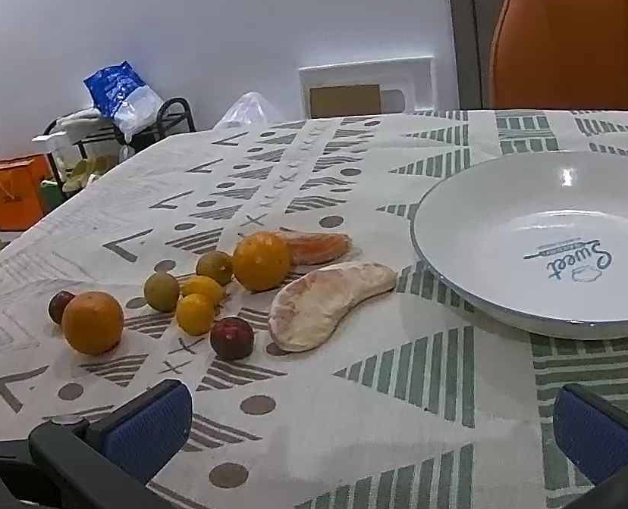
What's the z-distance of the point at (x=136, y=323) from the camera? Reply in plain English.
Looks like 376 mm.
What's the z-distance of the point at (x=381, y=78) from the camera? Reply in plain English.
Looks like 1803 mm.
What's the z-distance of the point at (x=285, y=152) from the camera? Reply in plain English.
Looks like 604 mm.
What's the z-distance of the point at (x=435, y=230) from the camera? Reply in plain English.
Looks like 350 mm.
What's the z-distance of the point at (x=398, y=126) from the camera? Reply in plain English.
Looks like 602 mm.
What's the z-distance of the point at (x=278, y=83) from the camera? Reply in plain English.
Looks like 1957 mm.
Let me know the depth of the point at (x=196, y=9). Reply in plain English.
Approximately 1895 mm.
